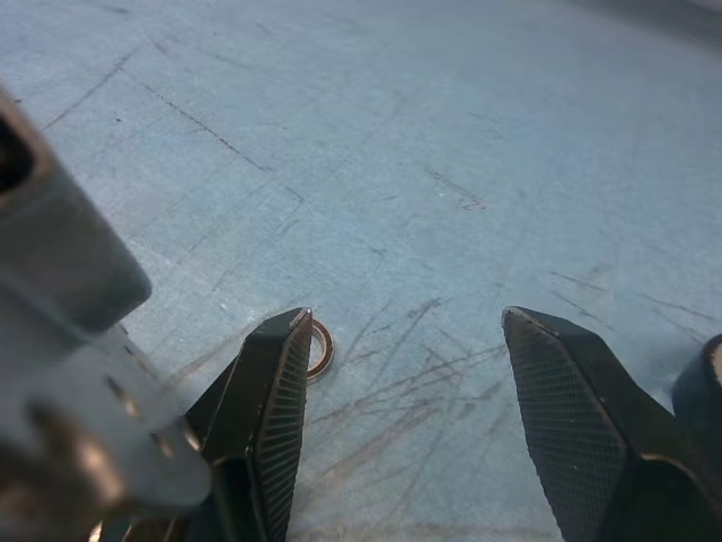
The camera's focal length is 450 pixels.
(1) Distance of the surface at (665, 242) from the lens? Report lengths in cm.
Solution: The surface at (665, 242) sits about 17.5cm away.
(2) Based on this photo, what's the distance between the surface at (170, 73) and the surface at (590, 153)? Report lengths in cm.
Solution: Close to 19.2cm.
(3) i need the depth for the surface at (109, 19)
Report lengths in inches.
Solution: That's 8.2in.
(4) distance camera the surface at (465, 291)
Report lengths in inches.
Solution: Roughly 5.6in from the viewpoint.
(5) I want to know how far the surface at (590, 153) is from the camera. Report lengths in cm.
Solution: I'd say 20.7cm.
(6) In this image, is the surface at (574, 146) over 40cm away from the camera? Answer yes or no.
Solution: no
